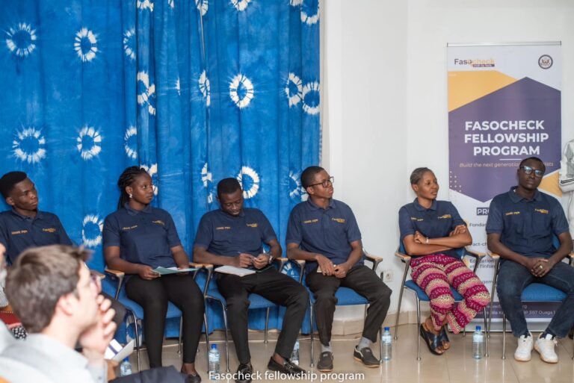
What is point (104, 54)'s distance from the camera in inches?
190

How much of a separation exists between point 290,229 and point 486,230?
4.93 feet

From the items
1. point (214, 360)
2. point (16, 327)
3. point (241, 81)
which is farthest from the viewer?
point (241, 81)

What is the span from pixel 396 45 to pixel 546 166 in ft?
5.16

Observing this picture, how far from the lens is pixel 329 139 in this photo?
5.24 m

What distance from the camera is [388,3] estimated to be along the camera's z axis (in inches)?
212

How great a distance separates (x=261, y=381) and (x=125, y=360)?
0.94 m

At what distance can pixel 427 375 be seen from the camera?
4.37 meters

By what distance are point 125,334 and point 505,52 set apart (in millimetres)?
3717

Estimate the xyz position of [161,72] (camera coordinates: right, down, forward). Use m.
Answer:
(-0.93, -0.88, 4.94)

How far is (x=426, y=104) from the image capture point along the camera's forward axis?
5582 mm

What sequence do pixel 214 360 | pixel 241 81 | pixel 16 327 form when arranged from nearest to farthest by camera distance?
pixel 16 327
pixel 214 360
pixel 241 81

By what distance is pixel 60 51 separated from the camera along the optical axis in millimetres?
4703

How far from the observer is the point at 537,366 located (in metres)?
4.54

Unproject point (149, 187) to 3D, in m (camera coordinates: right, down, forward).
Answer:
(-0.97, -0.03, 4.70)

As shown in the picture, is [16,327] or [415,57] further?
[415,57]

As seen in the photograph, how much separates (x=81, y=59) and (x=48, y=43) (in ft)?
0.79

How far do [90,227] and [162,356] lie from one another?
1.09 m

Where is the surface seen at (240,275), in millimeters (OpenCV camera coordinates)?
(-314, 563, 4500)

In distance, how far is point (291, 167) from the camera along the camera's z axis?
5297 mm

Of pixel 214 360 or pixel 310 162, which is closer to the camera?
pixel 214 360

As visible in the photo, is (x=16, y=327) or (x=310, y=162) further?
(x=310, y=162)

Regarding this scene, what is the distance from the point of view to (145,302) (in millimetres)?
4258
